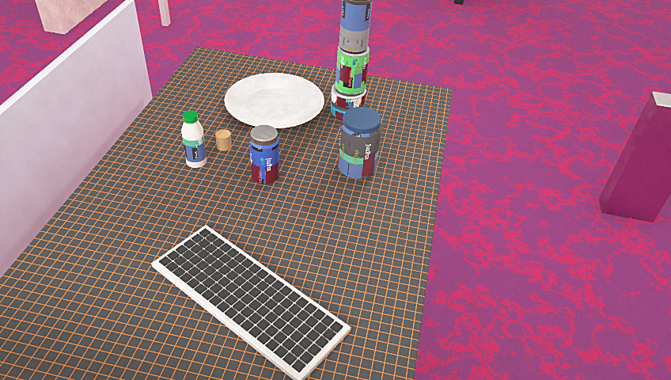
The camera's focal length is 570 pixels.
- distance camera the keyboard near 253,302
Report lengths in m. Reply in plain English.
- The range from the camera to the keyboard near 253,302 is 0.98 m.
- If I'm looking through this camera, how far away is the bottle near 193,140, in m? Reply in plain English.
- The bottle near 193,140 has a depth from the camera of 1.21 m.
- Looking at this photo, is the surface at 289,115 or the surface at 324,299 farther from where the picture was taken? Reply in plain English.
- From the camera's viewpoint, the farther of the surface at 289,115 and the surface at 324,299 is the surface at 289,115.
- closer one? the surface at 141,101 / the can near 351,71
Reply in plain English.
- Comparing how far the surface at 141,101 and the can near 351,71 are from the camera, the nearer is the can near 351,71.
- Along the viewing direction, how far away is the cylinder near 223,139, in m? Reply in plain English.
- The cylinder near 223,139 appears at a camera distance of 1.29 m.
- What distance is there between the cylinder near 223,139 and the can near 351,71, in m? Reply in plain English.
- The distance of the cylinder near 223,139 from the can near 351,71 is about 0.33 m.
